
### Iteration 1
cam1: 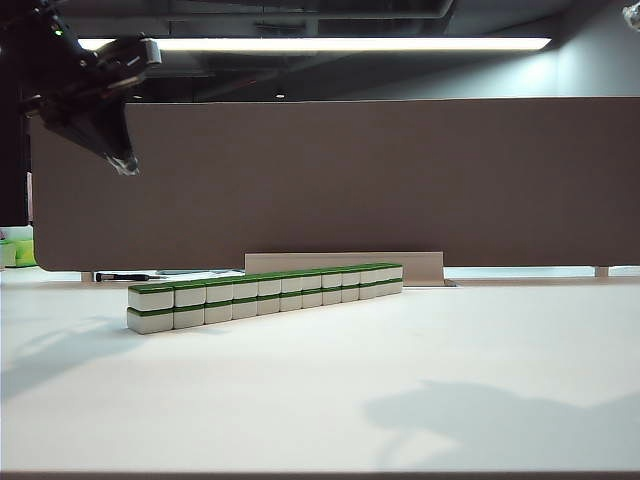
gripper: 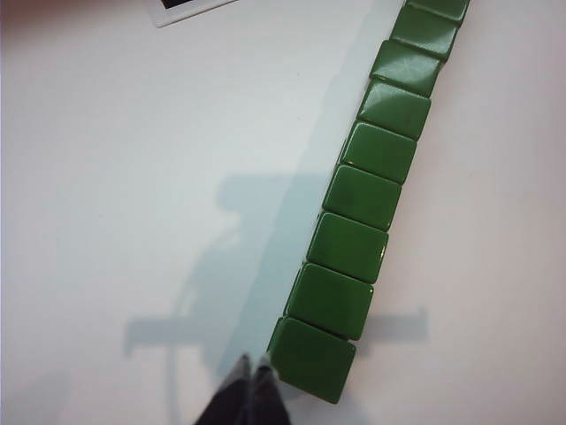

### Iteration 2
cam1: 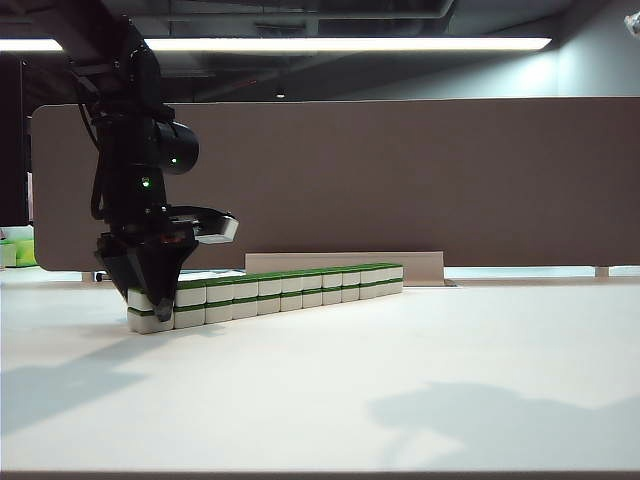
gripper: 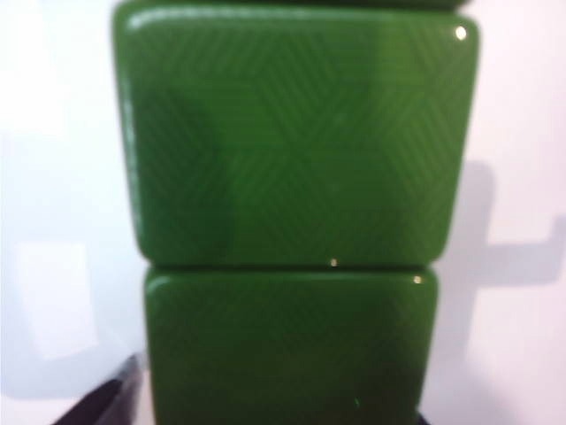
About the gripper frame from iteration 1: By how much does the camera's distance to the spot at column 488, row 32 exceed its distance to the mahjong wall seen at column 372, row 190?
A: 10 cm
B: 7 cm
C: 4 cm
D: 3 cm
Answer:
A
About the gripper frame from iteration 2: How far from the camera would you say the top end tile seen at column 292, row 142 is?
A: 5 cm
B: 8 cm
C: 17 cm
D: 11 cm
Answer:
A
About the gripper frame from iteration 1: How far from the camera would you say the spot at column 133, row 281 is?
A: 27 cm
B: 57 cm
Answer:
A
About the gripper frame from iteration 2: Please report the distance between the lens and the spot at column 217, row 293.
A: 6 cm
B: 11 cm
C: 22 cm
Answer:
A
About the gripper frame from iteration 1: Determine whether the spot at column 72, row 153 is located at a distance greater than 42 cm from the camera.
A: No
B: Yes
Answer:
A
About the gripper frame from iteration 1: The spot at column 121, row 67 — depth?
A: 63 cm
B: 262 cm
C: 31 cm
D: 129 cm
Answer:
C
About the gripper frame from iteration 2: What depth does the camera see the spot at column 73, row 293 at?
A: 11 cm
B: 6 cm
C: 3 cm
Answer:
A
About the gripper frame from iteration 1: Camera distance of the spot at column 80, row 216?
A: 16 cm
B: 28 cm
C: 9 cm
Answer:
B
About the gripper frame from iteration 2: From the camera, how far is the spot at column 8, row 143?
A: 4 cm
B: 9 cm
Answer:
B
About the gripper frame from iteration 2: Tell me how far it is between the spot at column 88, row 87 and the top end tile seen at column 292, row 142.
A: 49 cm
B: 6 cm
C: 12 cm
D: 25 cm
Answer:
B
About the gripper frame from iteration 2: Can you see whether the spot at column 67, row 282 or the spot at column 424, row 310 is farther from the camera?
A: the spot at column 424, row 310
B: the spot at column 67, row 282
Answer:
B
